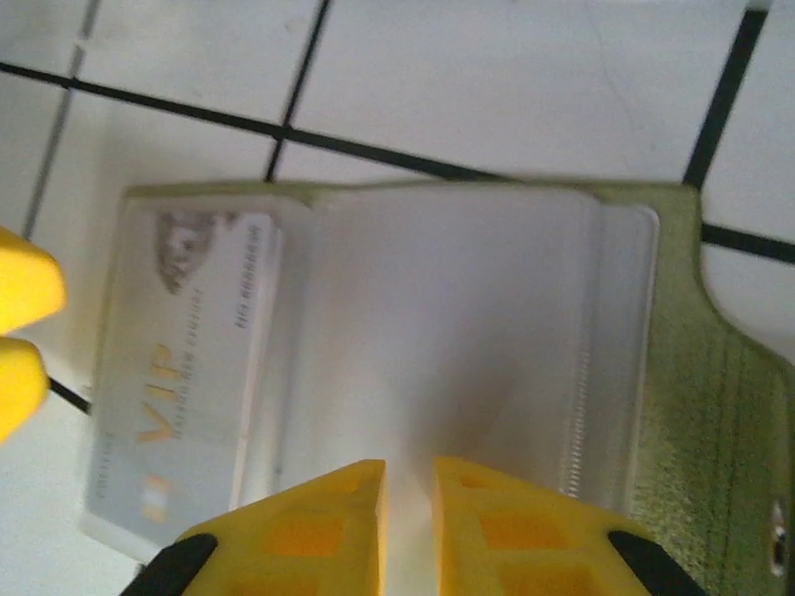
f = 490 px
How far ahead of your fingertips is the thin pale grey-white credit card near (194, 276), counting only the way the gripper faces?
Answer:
about 2.0 inches
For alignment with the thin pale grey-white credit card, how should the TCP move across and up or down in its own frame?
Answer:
2.2 inches to the left / 0.8 inches up
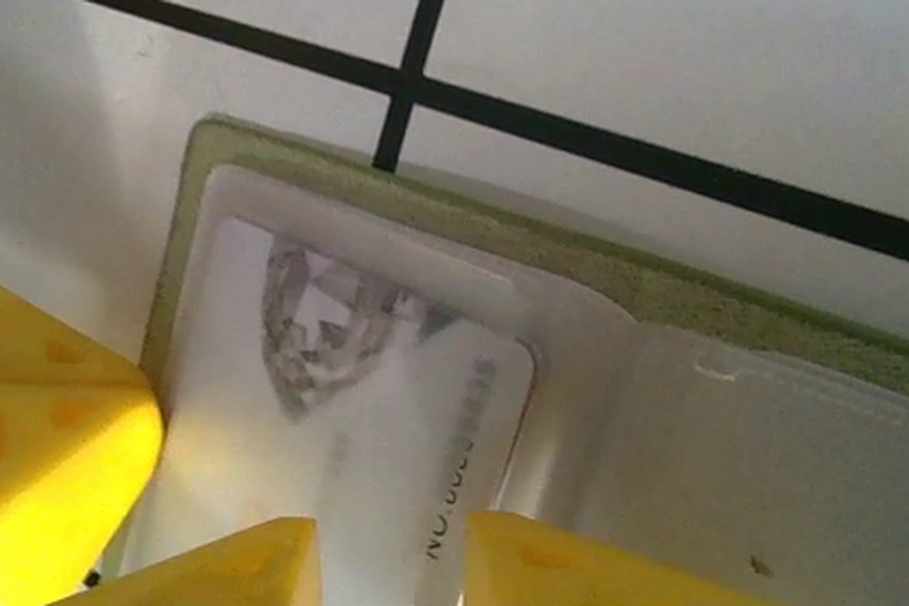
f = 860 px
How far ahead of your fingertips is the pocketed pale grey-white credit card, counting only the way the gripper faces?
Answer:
about 1.0 inches
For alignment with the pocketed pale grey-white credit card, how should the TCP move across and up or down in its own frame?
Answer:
0.3 inches to the left / 0.1 inches up
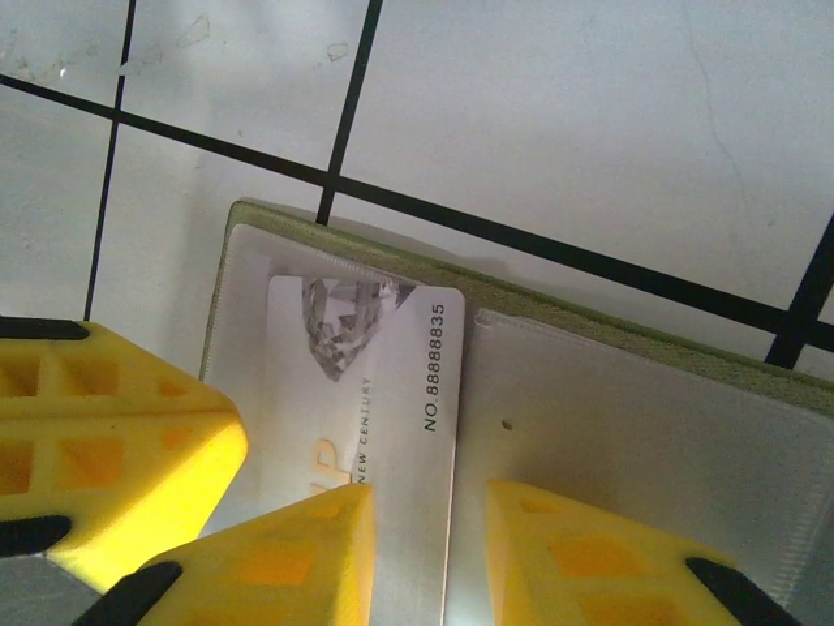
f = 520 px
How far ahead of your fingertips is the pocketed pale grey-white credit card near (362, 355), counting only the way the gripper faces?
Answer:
about 1.2 inches
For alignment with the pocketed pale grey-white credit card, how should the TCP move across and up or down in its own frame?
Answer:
0.5 inches to the left / 0.6 inches up
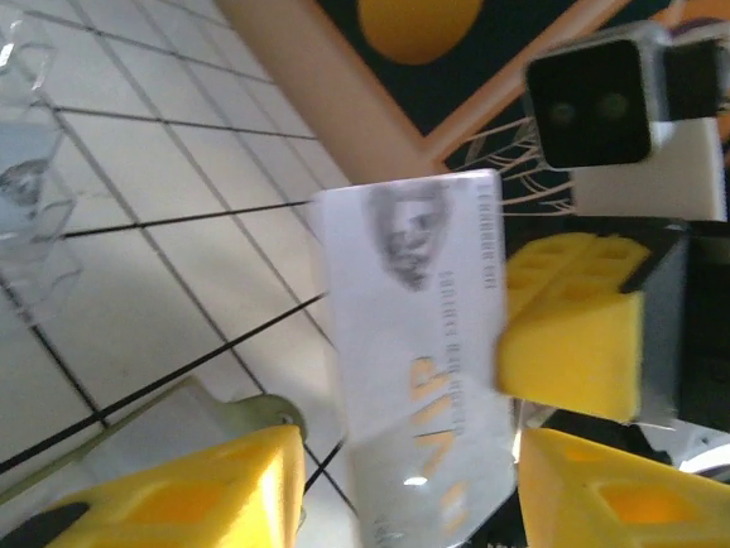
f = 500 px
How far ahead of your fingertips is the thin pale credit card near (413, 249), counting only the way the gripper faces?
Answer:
about 0.9 inches
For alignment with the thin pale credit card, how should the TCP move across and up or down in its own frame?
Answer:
0.0 inches to the right / 1.2 inches up
